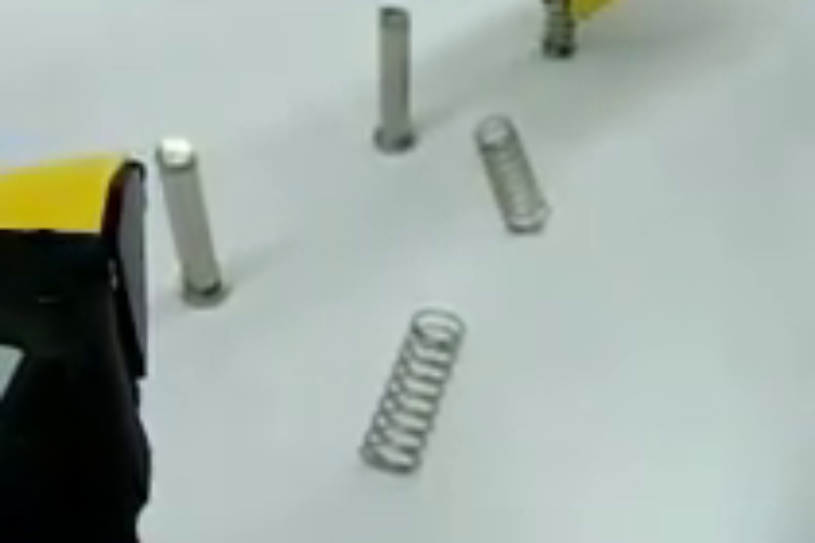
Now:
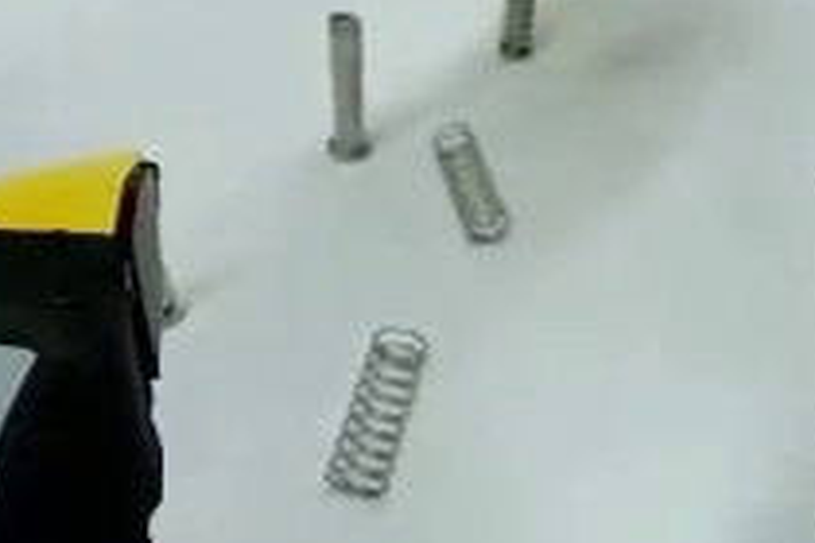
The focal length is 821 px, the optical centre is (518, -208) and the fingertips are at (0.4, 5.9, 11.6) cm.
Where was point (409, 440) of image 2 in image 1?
[441, 419]
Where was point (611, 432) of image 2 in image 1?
[637, 417]
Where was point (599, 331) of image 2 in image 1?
[629, 320]
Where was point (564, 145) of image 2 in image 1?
[601, 141]
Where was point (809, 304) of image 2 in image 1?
out of view
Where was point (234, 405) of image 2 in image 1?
[273, 382]
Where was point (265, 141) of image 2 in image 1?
[311, 131]
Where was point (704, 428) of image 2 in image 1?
[726, 420]
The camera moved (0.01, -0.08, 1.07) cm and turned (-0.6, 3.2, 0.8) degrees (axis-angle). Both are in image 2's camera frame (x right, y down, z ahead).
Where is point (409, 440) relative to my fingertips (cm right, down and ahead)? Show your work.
In image 1: (441, 419)
Lens distortion: too large to triangulate
Depth by eye ≈ 16.2 cm
Right of the camera ≈ -2.8 cm
Down from the camera ≈ 16.8 cm
From the fingertips = (right, down, depth) - fingertips = (-2.8, 16.8, 16.2) - (0.4, 5.9, 11.6) = (-3.2, 10.9, 4.6) cm
Between the fingers? no
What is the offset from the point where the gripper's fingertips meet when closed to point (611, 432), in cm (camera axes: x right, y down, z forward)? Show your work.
In image 1: (637, 417)
Lens distortion: too large to triangulate
Depth by eye ≈ 16.8 cm
Right of the camera ≈ 2.5 cm
Down from the camera ≈ 17.0 cm
From the fingertips = (right, down, depth) - fingertips = (2.5, 17.0, 16.8) - (0.4, 5.9, 11.6) = (2.1, 11.1, 5.2) cm
Between the fingers? no
